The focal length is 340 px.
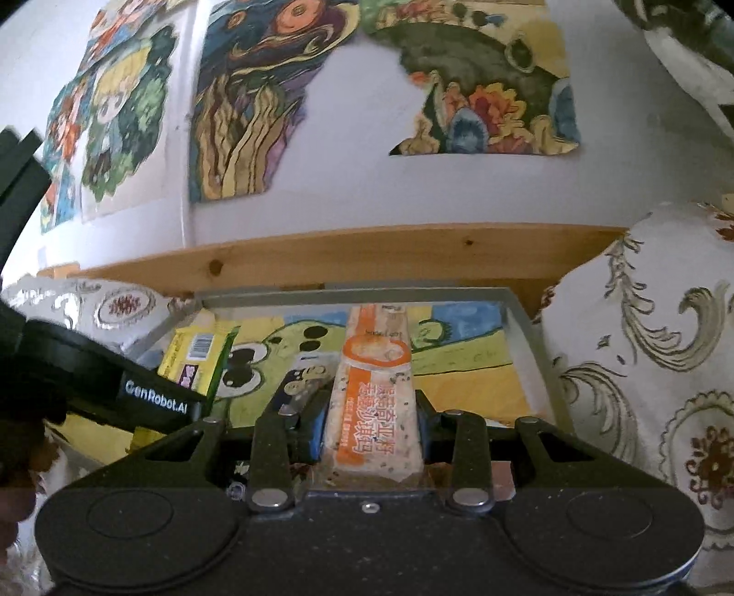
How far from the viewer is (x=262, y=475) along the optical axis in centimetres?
6.2

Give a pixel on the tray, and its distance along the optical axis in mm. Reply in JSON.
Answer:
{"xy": [528, 335], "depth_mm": 243}

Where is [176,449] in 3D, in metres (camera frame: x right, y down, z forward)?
(-0.048, 0.033, 0.071)

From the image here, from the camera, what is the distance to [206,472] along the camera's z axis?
61 mm

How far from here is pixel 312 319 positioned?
34.9 cm

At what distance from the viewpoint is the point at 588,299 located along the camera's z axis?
0.216 m

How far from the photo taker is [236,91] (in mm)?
379

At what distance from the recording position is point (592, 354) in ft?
0.609

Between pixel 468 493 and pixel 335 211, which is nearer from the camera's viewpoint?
pixel 468 493

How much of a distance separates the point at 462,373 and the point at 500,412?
5.3 centimetres

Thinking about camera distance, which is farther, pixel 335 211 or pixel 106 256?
pixel 106 256

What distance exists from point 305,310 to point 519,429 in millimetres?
297

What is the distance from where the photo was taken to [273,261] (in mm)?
359

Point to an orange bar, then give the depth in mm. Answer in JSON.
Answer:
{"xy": [374, 413], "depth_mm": 112}

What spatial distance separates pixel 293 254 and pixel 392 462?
11.59 inches

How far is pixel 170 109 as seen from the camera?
1.307ft

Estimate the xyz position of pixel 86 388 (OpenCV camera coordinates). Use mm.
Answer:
(-94, 24, 82)

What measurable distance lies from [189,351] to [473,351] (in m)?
0.218
